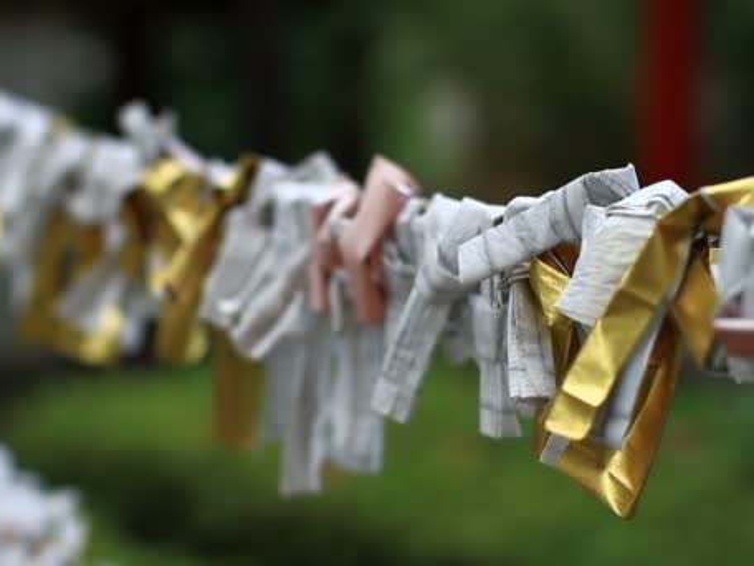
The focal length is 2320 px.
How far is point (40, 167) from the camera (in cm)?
118.7
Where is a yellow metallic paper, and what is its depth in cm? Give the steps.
Pixel: (187, 247)
Edges: (174, 361), (195, 172)
Size in the image = √((195 − 174)² + (361 − 172)²) = 190 px
Physical size ≈ 8.5 cm
Distance from the camera = focal length × physical size / size in the image = 2320 × 8.5 / 190 = 103.8 cm
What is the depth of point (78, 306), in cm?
114.8
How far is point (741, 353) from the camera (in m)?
0.698
